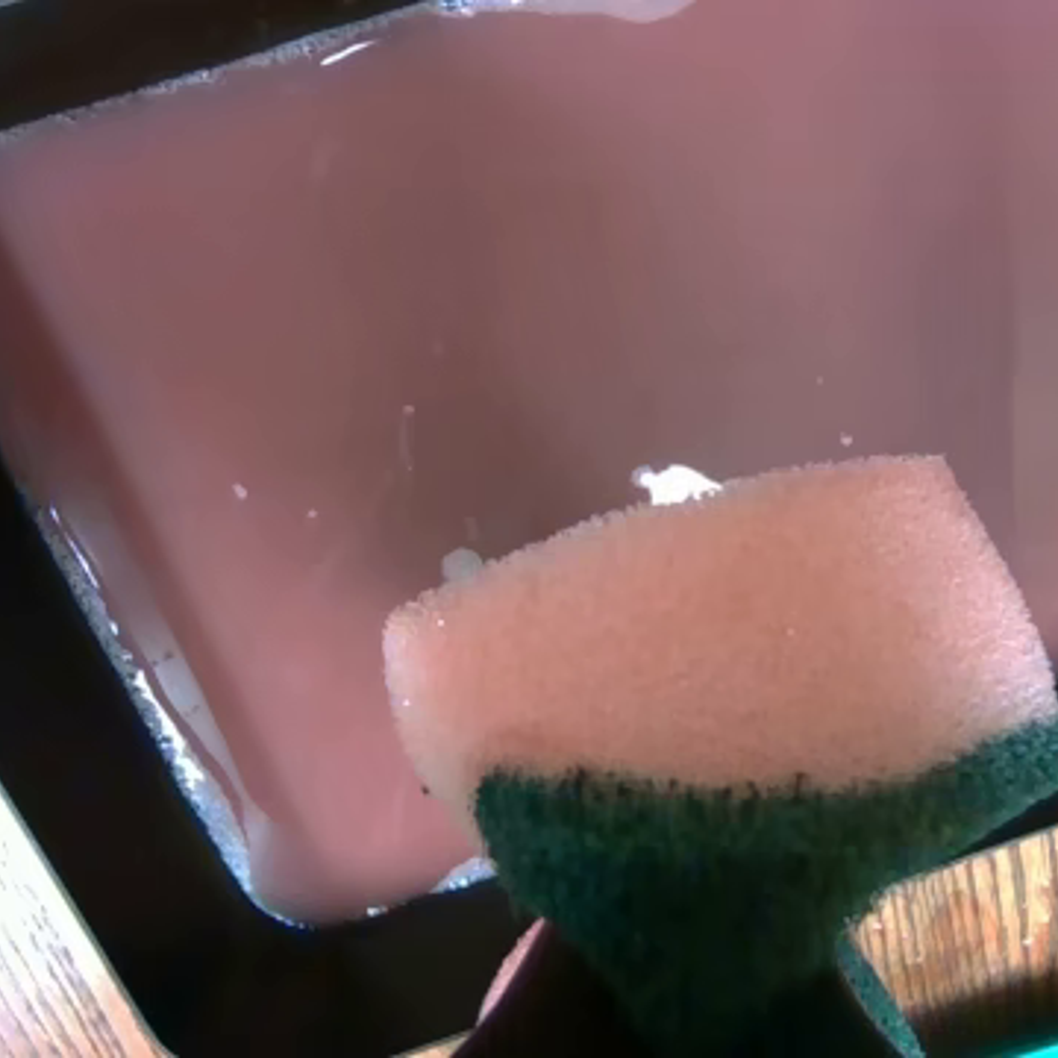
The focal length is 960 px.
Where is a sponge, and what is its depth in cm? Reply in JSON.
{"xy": [727, 700], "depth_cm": 7.0}
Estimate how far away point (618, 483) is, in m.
0.195
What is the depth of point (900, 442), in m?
0.200
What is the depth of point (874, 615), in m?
0.074
